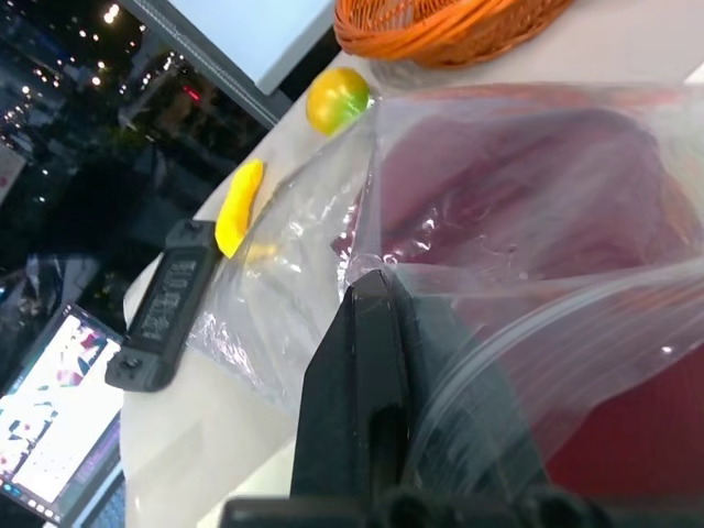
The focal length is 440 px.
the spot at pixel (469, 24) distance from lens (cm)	29.4
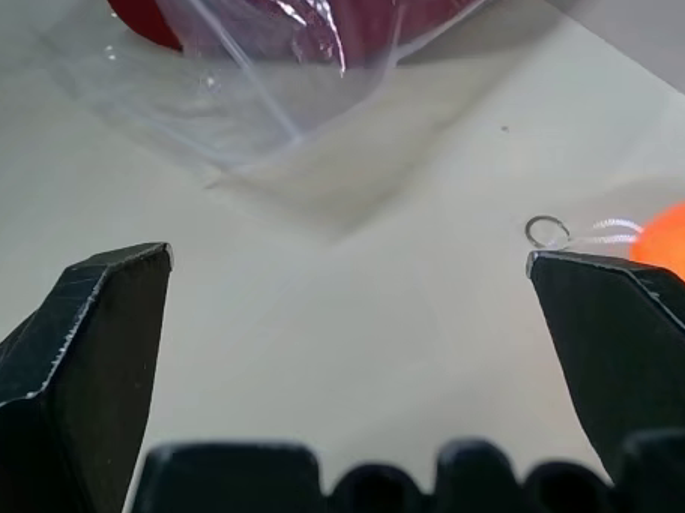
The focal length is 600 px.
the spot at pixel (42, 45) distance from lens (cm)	28.3
